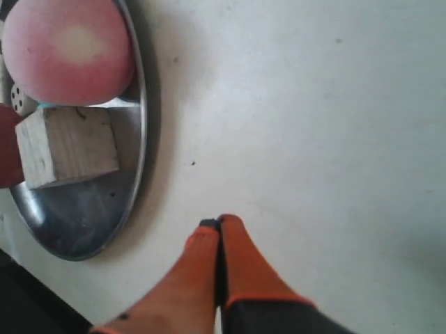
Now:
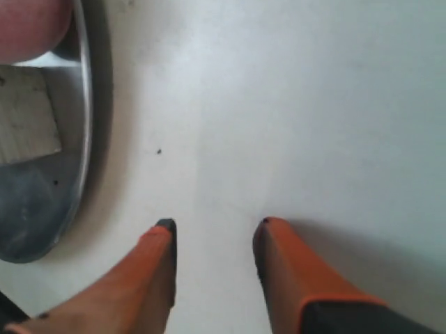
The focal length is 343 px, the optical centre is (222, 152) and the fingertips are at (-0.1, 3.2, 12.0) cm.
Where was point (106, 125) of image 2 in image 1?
[154, 147]
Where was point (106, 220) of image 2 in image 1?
[152, 221]
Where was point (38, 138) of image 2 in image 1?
[103, 159]
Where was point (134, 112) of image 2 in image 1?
[175, 136]
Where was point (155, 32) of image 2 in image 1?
[192, 79]
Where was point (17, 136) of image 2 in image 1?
[88, 157]
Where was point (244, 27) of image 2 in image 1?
[254, 73]
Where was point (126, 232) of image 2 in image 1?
[167, 231]
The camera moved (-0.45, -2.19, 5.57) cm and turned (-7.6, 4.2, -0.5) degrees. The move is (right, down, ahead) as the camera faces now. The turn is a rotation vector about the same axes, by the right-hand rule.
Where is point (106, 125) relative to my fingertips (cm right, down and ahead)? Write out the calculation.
Same point in image 1: (154, 147)
Lens distortion: small
With the camera's turn undone = (154, 147) rotated by (7.6, -4.2, 0.5) degrees = (127, 100)
Disparity in y = 100 - 125 = -25 px
Pixels from centre = 100 - 152 = -52 px
Depth = (focal length * move down - pixels from centre * move ahead) / disparity = (343 * (-2.19) - (-52) * 5.57) / (-25) = (-751.17 - (-289.64)) / (-25) = -461.53 / (-25) = 18.5 cm
Right of the camera = (x - centre x) * depth / focal length = (106 - 222) * 18.5 / 343 = -6.3 cm
Down from the camera = (y - centre y) * depth / focal length = (125 - 152) * 18.5 / 343 = -1.5 cm
Offset = (right, down, depth) - fingertips = (-6.3, -1.5, 18.5) - (-0.1, 3.2, 12.0) = (-6.2, -4.7, 6.5) cm
Between the fingers? no
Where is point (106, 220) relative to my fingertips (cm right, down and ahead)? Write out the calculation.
Same point in image 1: (152, 221)
Lens distortion: small
With the camera's turn undone = (152, 221) rotated by (7.6, -4.2, 0.5) degrees = (126, 175)
Disparity in y = 175 - 220 = -45 px
Pixels from centre = 175 - 152 = 23 px
Depth = (focal length * move down - pixels from centre * move ahead) / disparity = (343 * (-2.19) - 23 * 5.57) / (-45) = (-751.17 - 128.11) / (-45) = -879.28 / (-45) = 19.5 cm
Right of the camera = (x - centre x) * depth / focal length = (106 - 222) * 19.5 / 343 = -6.6 cm
Down from the camera = (y - centre y) * depth / focal length = (220 - 152) * 19.5 / 343 = 3.9 cm
Offset = (right, down, depth) - fingertips = (-6.6, 3.9, 19.5) - (-0.1, 3.2, 12.0) = (-6.5, 0.7, 7.5) cm
Between the fingers? no
